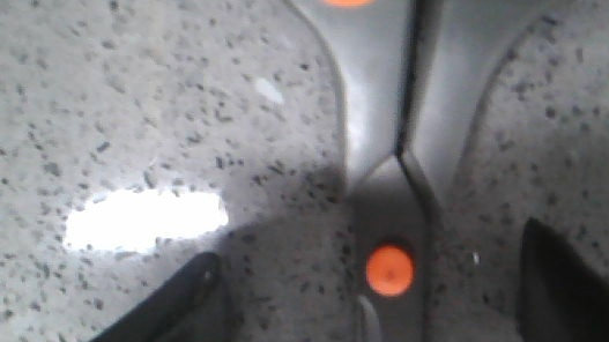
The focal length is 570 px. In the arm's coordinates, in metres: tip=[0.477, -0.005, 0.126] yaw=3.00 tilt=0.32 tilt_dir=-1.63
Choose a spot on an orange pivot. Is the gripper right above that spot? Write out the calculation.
Orange pivot: pixel (388, 272)
Where the gripper would land: (381, 285)
Error right in the picture ≈ 0.002 m
Error up in the picture ≈ 0.003 m
Picture right, in the arm's axes = (cos(yaw), sin(yaw)) = (cos(3.00), sin(3.00)) = (-0.990, 0.141)
Picture up, in the arm's axes = (-sin(yaw), cos(yaw)) = (-0.141, -0.990)
Move = error right × picture right + error up × picture up = 0.002 × (-0.990, 0.141) + 0.003 × (-0.141, -0.990) = (-0.002, -0.003) m
New position = tip + move = (0.477, -0.005) + (-0.002, -0.003) = (0.475, -0.008) m
Distance to move = √((-0.002)² + (-0.003)²) = 0.004 m
Lined up (within 0.02 m)? 0.004 < 0.02, so yes
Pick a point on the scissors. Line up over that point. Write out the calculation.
Scissors: pixel (411, 93)
Where the gripper would land: (381, 285)
Error right in the picture ≈ 0.007 m
Error up in the picture ≈ 0.040 m
Picture right, in the arm's axes = (cos(yaw), sin(yaw)) = (cos(3.00), sin(3.00)) = (-0.990, 0.141)
Picture up, in the arm's axes = (-sin(yaw), cos(yaw)) = (-0.141, -0.990)
Move = error right × picture right + error up × picture up = 0.007 × (-0.990, 0.141) + 0.040 × (-0.141, -0.990) = (-0.013, -0.039) m
New position = tip + move = (0.477, -0.005) + (-0.013, -0.039) = (0.464, -0.044) m
Distance to move = √((-0.013)² + (-0.039)²) = 0.041 m
Lined up before moving (within 0.02 m)? 0.041 ≥ 0.02, so no
